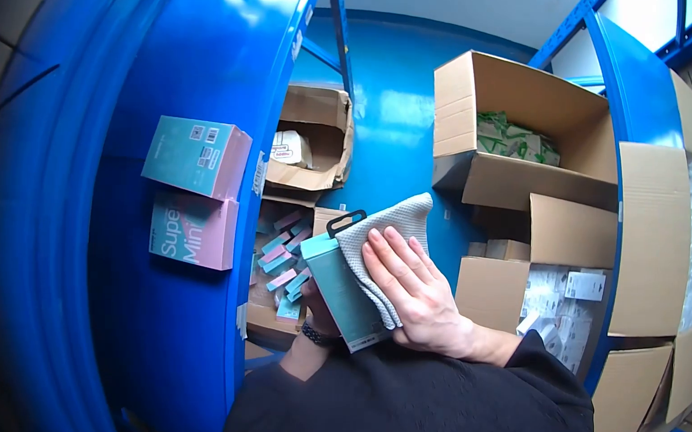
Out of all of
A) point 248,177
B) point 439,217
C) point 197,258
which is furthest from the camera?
point 439,217

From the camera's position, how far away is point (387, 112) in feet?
4.988

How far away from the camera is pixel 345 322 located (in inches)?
12.88

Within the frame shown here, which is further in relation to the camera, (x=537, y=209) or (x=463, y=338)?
(x=537, y=209)

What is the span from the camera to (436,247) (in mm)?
1512

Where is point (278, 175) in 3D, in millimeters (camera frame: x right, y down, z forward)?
(-319, -187, 1282)

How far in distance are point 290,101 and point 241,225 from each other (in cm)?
95.9

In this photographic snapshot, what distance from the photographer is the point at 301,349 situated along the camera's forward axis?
1.291 feet

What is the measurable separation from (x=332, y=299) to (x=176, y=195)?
0.318 m

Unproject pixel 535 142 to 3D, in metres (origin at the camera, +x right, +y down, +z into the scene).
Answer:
(1.055, -0.409, 1.264)

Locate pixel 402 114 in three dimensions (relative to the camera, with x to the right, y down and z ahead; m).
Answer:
(0.322, -0.583, 1.506)

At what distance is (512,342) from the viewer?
1.152 feet

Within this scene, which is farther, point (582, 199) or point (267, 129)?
point (582, 199)

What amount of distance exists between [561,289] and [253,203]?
3.527 ft

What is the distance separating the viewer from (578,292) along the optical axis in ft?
2.422

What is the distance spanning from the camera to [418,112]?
59.40 inches

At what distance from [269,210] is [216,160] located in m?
1.097

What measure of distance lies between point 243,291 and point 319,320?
0.168 meters

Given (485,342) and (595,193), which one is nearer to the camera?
(485,342)

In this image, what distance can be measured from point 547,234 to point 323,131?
1148mm

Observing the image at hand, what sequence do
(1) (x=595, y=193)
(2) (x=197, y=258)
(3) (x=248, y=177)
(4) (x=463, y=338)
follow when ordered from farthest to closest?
(1) (x=595, y=193) → (3) (x=248, y=177) → (2) (x=197, y=258) → (4) (x=463, y=338)

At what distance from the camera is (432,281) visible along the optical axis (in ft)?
0.976

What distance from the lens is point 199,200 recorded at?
1.351 ft
